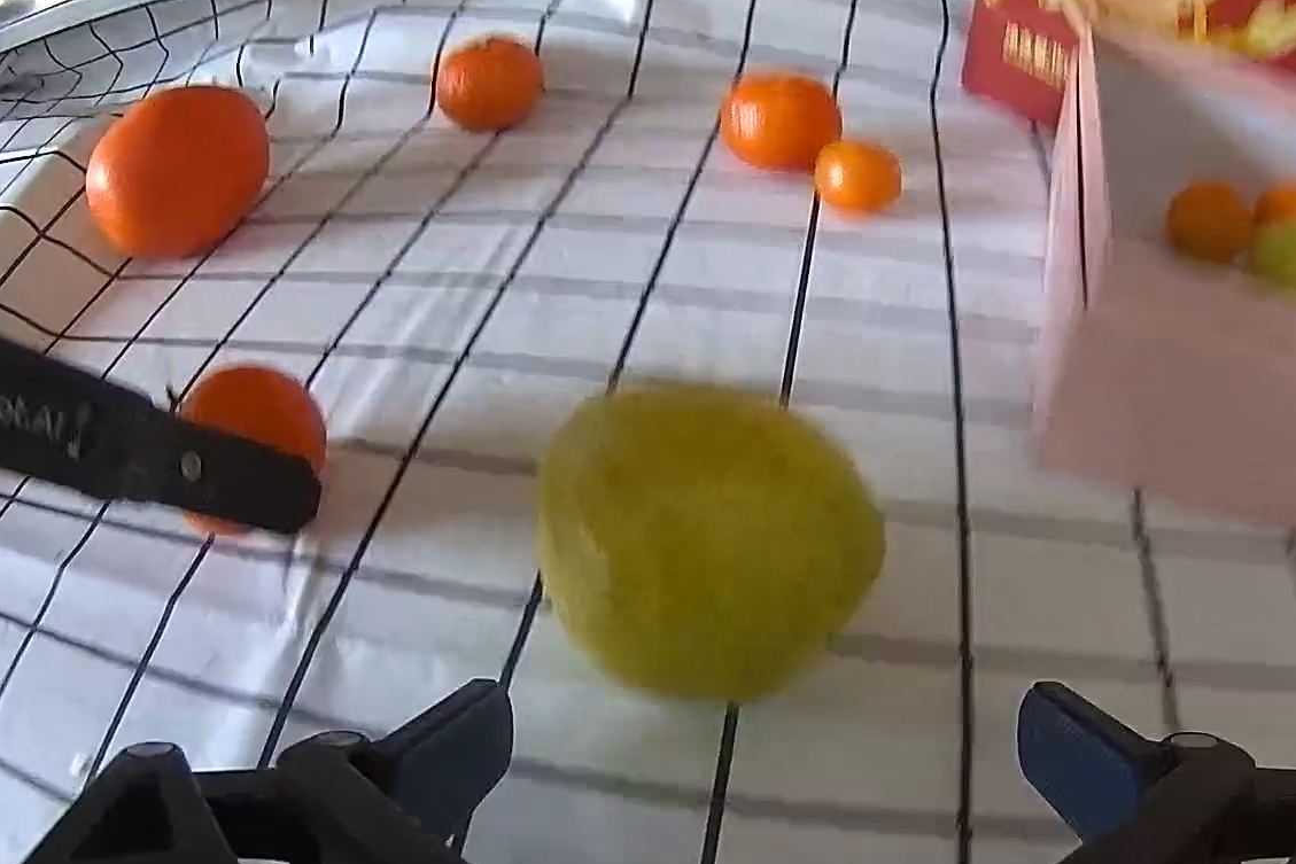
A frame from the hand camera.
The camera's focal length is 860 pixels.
Which is closer: the green lemon seen at (x=709, y=539), the big orange seen at (x=180, y=166)?
a) the big orange
b) the green lemon
b
Can I get the width of the green lemon seen at (x=709, y=539)?
a) 5.7 centimetres
b) 11.3 centimetres
c) 2.8 centimetres
a
How far off is the pink box from whoever took this picture?
a) 18.0 centimetres
b) 29.9 centimetres
a
